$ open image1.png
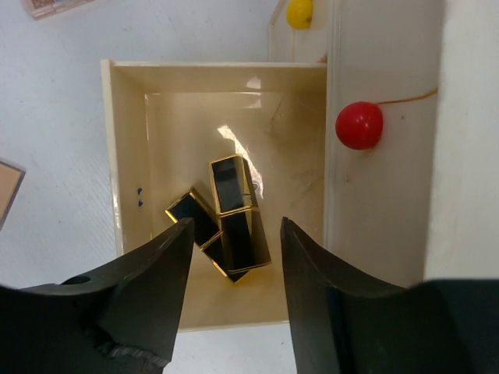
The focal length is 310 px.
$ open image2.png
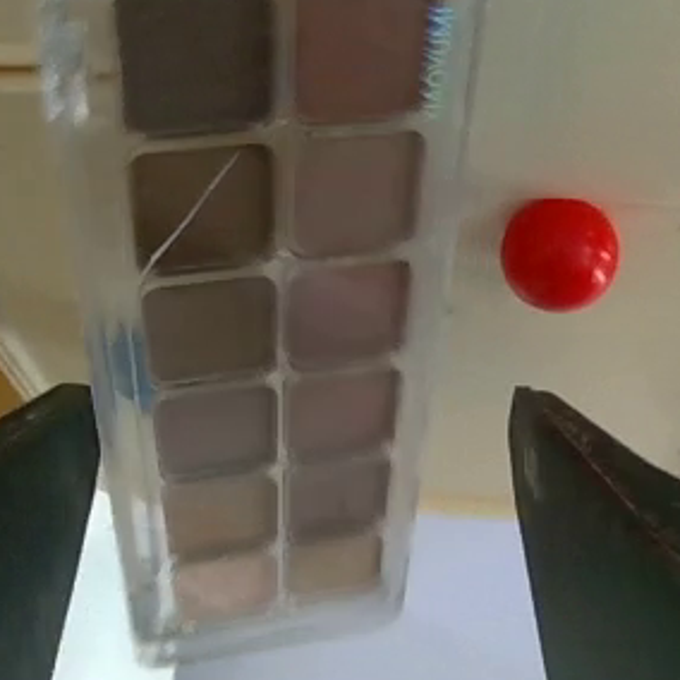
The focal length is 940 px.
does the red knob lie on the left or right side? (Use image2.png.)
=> right
